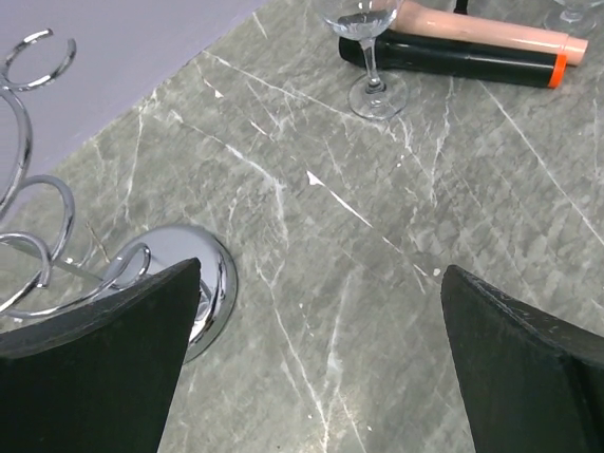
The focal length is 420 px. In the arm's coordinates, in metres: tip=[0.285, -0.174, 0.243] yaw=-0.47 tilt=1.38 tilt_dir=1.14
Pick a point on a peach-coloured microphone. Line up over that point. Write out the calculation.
Peach-coloured microphone: pixel (416, 19)
Going straight down, the gripper lands at: (385, 372)
Error right in the image ≈ 0.056 m
Error up in the image ≈ 0.366 m
Image right, in the arm's axes = (cos(yaw), sin(yaw)) = (cos(-0.47), sin(-0.47)) = (0.892, -0.453)
Image up, in the arm's axes = (-sin(yaw), cos(yaw)) = (0.453, 0.892)
Move = error right · image right + error up · image up = 0.056 · (0.892, -0.453) + 0.366 · (0.453, 0.892) = (0.216, 0.301) m
Goal = tip + move = (0.285, -0.174) + (0.216, 0.301) = (0.501, 0.127) m
Length of the move = √(0.216² + 0.301²) = 0.370 m
Lined up before moving (within 0.02 m)? 0.370 ≥ 0.02, so no
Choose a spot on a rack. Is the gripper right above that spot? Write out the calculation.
Rack: pixel (163, 246)
Going straight down, the gripper lands at: (385, 372)
Error right in the image ≈ -0.219 m
Error up in the image ≈ 0.122 m
Image right, in the arm's axes = (cos(yaw), sin(yaw)) = (cos(-0.47), sin(-0.47)) = (0.892, -0.453)
Image up, in the arm's axes = (-sin(yaw), cos(yaw)) = (0.453, 0.892)
Move = error right · image right + error up · image up = -0.219 · (0.892, -0.453) + 0.122 · (0.453, 0.892) = (-0.140, 0.208) m
Goal = tip + move = (0.285, -0.174) + (-0.140, 0.208) = (0.145, 0.034) m
Length of the move = √((-0.140)² + 0.208²) = 0.251 m
Lined up (within 0.02 m)? 0.251 ≥ 0.02, so no
